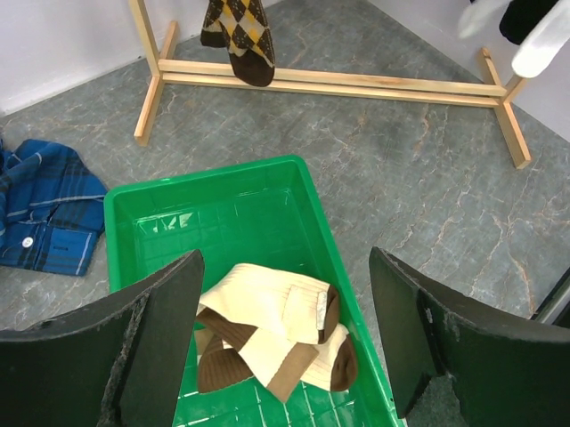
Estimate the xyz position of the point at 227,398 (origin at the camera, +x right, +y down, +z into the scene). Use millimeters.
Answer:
(-67, 196, 371)

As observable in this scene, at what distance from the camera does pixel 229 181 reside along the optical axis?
451 millimetres

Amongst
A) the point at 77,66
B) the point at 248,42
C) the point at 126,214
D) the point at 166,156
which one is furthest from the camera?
the point at 77,66

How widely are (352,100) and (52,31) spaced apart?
0.475 metres

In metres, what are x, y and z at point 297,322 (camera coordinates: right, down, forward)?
(0.008, 0.121, 0.392)

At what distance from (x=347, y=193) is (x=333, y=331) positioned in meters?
0.209

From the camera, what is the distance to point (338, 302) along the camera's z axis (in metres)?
0.388

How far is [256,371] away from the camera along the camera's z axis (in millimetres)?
359

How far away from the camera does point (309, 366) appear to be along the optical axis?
385mm

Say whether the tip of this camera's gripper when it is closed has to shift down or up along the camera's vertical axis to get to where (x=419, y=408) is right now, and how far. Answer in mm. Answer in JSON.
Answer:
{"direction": "down", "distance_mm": 34}

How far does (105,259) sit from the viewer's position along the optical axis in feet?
1.425

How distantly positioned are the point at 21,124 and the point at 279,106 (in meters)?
0.393

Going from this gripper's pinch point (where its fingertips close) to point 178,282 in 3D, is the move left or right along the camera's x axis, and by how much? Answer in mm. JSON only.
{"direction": "left", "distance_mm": 35}

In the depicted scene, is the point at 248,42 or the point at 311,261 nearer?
the point at 248,42

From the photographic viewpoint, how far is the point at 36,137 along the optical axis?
510mm

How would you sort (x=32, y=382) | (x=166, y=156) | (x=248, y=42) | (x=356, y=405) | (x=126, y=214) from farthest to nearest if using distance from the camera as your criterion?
1. (x=166, y=156)
2. (x=126, y=214)
3. (x=356, y=405)
4. (x=248, y=42)
5. (x=32, y=382)

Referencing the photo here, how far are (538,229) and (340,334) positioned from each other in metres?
0.354

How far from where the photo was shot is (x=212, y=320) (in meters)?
0.366

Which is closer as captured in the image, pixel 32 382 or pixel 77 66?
pixel 32 382

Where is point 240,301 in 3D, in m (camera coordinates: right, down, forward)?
(-0.054, 0.094, 0.379)

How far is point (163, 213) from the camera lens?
0.462 meters

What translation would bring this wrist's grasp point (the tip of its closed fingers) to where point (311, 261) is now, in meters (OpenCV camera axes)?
(0.029, 0.042, 0.300)

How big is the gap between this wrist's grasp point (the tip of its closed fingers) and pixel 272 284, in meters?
0.256

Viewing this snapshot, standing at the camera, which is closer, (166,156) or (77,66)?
(166,156)

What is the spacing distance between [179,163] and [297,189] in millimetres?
181

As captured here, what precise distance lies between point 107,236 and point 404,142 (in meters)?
0.454

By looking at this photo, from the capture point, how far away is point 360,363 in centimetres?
36.6
